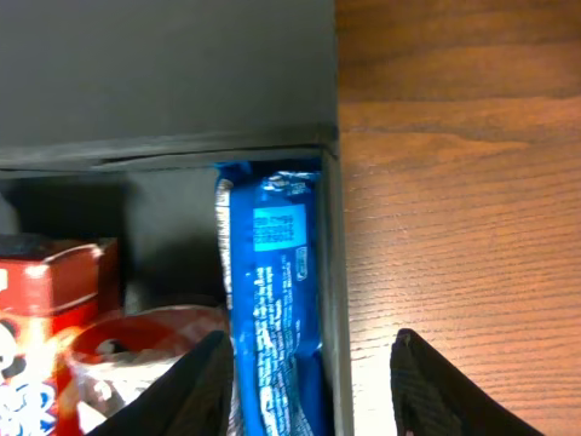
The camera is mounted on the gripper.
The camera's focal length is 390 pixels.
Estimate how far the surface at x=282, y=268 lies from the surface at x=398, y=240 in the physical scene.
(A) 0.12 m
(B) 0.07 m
B

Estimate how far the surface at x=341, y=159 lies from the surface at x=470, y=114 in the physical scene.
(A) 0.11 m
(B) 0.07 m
B

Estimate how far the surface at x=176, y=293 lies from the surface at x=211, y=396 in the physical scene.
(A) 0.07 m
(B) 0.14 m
B

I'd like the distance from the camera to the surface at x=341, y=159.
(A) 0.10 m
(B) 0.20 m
B

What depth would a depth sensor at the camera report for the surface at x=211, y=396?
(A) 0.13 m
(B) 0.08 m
B

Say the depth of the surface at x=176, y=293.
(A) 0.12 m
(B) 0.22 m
B

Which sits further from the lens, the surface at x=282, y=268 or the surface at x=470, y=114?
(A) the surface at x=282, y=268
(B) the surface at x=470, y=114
B

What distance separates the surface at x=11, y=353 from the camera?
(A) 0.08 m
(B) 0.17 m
B

